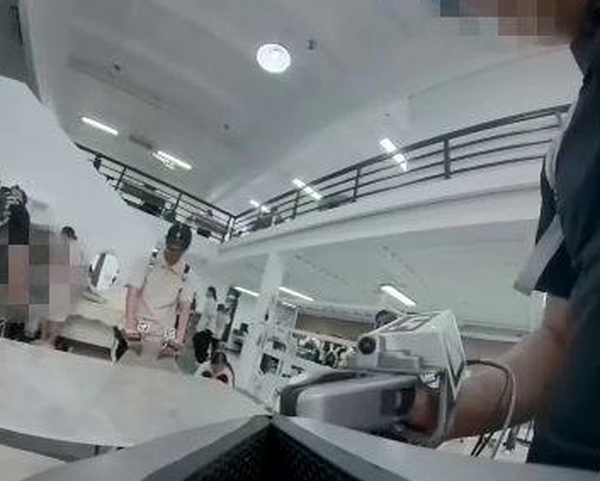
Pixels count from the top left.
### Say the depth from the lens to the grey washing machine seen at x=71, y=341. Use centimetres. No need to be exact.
can't see any grey washing machine

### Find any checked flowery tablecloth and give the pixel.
not found

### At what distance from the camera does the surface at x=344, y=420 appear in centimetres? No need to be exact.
14

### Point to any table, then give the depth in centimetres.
x=48, y=390, 43 centimetres

